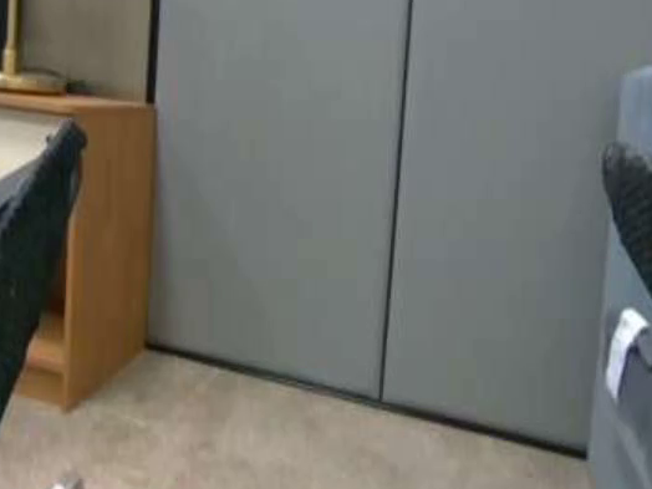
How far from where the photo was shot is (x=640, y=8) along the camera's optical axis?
1091 millimetres

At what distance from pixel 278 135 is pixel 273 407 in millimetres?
416

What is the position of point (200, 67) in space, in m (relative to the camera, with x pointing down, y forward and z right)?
(-0.284, 1.282, -0.270)

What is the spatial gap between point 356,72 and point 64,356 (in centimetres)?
68.8

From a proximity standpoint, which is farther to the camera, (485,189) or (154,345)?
(154,345)

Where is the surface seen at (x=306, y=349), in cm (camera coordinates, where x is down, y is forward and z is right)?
(16.6, 132.7, -4.3)

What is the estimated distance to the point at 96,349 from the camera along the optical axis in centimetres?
120.6

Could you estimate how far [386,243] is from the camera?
4.089ft

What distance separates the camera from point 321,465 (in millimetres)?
1089

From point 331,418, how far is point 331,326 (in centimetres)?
14.4

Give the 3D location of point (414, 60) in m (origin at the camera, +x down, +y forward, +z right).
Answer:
(-0.270, 1.180, 0.172)

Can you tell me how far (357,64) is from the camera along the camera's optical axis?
3.953ft

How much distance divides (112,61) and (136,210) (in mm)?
265

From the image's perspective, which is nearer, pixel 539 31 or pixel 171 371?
pixel 539 31

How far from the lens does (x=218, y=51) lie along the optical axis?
1268 mm

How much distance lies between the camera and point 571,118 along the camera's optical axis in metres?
1.135

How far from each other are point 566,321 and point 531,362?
0.291 feet

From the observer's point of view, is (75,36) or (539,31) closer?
(539,31)

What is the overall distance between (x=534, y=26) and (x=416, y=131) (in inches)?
10.29

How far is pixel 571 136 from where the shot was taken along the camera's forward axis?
44.83 inches

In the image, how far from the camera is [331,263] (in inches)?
50.40
